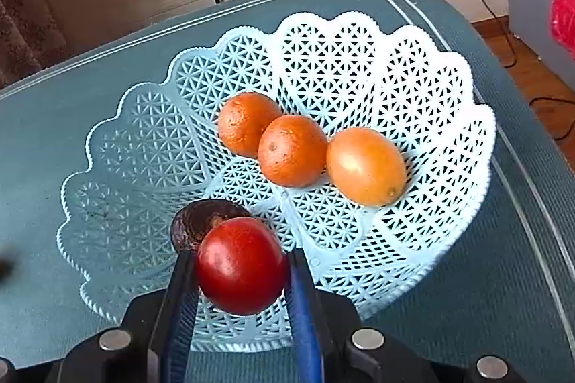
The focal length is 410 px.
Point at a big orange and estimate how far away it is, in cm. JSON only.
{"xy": [291, 157], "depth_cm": 20.8}
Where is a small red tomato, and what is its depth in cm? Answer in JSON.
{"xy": [239, 257], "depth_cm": 10.8}
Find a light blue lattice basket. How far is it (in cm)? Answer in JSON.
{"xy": [339, 72], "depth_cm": 25.3}
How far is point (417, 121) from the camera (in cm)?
20.6
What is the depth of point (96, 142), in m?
0.239
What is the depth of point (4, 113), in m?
0.487
